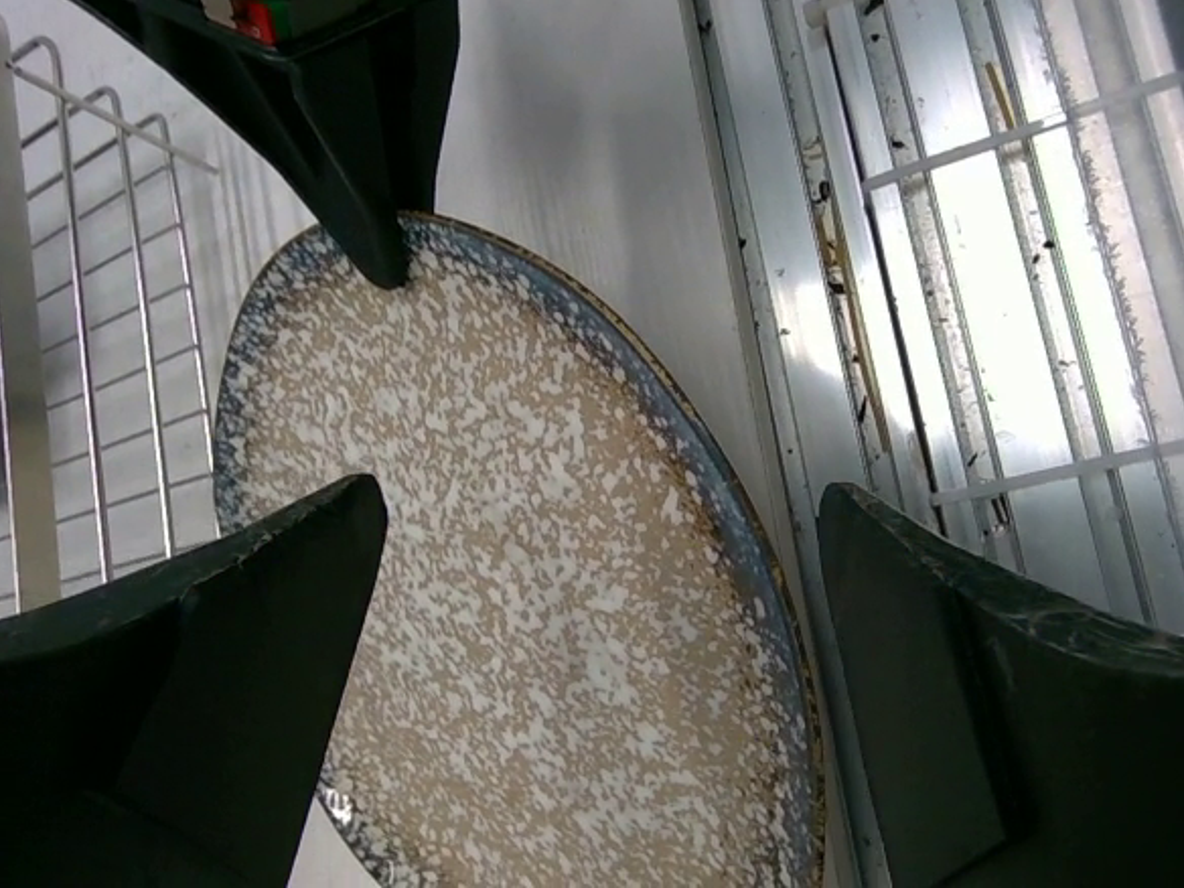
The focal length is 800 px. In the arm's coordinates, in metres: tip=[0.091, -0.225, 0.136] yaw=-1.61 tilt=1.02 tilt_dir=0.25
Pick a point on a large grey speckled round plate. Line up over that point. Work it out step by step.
Large grey speckled round plate: pixel (534, 471)
Going straight down, the gripper lands at: (774, 485)
Error right in the picture: about -0.047 m
Error up in the picture: about 0.004 m
Picture right, in the arm's axes = (cos(yaw), sin(yaw)) = (cos(-1.61), sin(-1.61)) = (-0.039, -0.999)
Picture up, in the arm's axes = (-sin(yaw), cos(yaw)) = (0.999, -0.039)
Move = error right * picture right + error up * picture up = -0.047 * (-0.039, -0.999) + 0.004 * (0.999, -0.039) = (0.006, 0.047) m
Target = tip + move = (0.091, -0.225) + (0.006, 0.047) = (0.097, -0.178) m
Distance to move = sqrt(0.006^2 + 0.047^2) = 0.047 m
Lined up before the move (within 0.02 m)? 0.047 >= 0.02, so no
